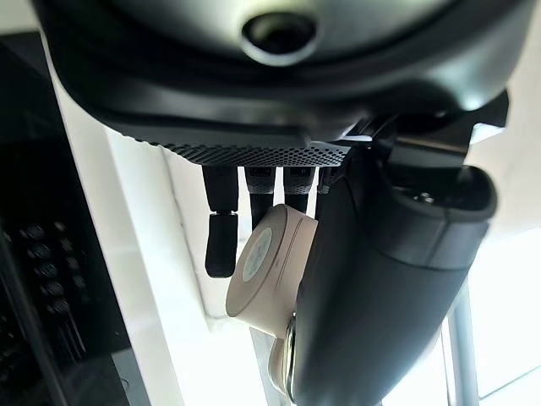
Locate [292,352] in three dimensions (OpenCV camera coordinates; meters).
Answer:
(0.004, 0.053, 0.097)

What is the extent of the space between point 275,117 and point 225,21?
0.060 ft

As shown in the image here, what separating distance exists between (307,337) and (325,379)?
0.041ft

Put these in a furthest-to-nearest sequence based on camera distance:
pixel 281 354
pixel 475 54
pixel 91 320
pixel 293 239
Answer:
pixel 91 320 → pixel 293 239 → pixel 281 354 → pixel 475 54

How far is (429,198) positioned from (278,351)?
0.294 ft

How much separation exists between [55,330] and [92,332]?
43mm

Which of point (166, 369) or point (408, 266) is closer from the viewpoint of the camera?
point (408, 266)

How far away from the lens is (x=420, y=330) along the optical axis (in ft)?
0.211

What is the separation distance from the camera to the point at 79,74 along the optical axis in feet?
0.163

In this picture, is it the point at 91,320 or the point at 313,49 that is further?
the point at 91,320

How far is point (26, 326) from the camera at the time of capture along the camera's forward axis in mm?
313

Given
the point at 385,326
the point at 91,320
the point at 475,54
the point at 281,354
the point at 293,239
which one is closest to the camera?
the point at 475,54

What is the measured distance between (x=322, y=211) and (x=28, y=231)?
38.7 cm

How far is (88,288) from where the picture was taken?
1.057 feet

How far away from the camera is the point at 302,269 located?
121 millimetres

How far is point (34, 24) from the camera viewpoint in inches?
11.04

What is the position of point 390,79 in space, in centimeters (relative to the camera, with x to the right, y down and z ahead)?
(2.0, -2.4, 4.6)

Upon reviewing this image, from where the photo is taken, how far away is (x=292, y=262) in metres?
0.123

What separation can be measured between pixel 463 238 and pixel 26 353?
477 millimetres

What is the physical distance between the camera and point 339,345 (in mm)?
71

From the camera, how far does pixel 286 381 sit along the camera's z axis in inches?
3.66

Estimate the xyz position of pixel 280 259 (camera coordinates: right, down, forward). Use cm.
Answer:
(-0.1, 2.2, 12.3)
